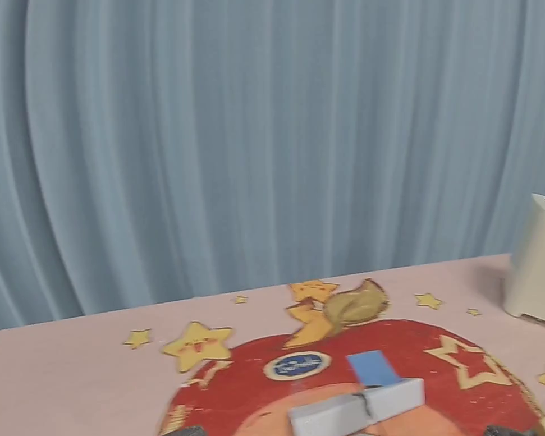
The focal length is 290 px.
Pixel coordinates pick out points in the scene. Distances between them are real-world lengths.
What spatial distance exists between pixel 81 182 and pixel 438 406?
948mm

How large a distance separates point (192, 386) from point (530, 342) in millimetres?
401

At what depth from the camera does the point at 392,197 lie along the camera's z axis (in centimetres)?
96.2

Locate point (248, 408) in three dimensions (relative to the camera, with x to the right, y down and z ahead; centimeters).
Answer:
(-2.7, 16.4, 22.4)

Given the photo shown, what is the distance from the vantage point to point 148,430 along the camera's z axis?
0.206m

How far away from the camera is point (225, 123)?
81.4 cm

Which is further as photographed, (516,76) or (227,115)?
(516,76)

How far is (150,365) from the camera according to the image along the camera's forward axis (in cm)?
28.4

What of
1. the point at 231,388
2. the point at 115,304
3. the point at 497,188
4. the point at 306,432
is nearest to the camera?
the point at 306,432

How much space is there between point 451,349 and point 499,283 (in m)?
0.223

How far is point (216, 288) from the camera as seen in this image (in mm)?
966

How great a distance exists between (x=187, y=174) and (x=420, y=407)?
2.582 ft

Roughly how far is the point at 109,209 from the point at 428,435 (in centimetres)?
90.2

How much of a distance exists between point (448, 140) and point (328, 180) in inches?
19.13

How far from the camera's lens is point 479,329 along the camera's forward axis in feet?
0.944

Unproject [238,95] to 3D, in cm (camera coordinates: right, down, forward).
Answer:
(-9.7, -32.8, 79.5)

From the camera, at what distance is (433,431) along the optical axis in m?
0.173

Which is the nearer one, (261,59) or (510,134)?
(261,59)

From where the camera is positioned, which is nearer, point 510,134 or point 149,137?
point 149,137

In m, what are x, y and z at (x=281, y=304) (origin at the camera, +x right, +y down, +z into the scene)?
(0.010, 0.113, 0.376)

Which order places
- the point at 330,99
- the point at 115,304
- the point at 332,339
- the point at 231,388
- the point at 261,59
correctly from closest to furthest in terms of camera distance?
the point at 231,388 → the point at 332,339 → the point at 261,59 → the point at 330,99 → the point at 115,304

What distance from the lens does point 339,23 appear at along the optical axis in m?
0.765

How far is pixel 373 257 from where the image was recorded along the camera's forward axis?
1.010 meters
